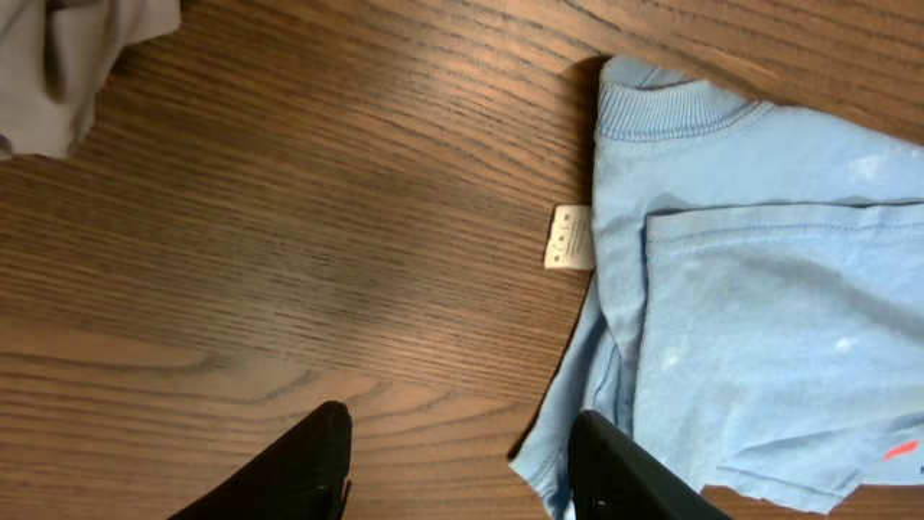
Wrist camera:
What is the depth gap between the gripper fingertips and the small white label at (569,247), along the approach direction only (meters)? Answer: Approximately 0.100 m.
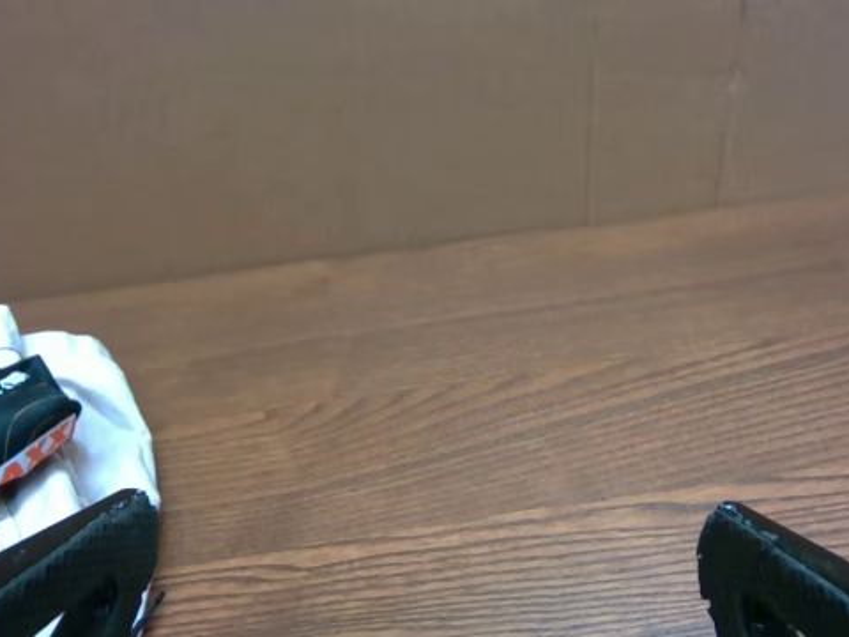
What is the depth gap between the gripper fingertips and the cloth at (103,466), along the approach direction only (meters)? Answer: Approximately 0.191 m.
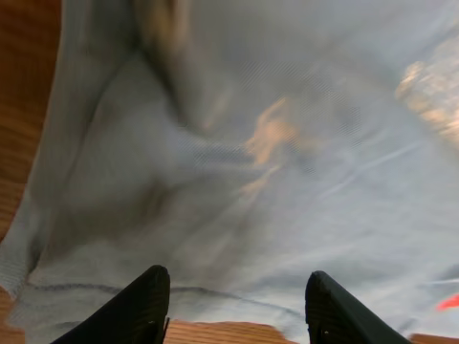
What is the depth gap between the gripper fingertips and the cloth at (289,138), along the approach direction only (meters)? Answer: Approximately 0.046 m.
